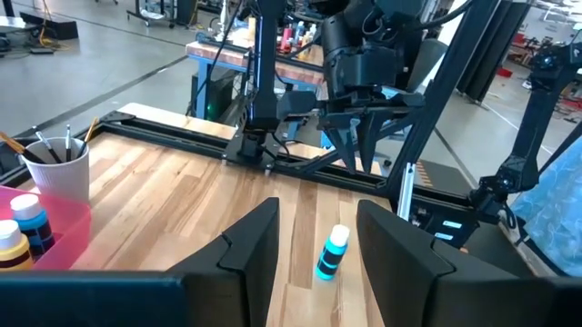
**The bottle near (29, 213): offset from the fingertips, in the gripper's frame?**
13.6 inches left, 5.1 inches down and 9.0 inches forward.

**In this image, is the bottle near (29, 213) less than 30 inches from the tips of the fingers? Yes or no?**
Yes.

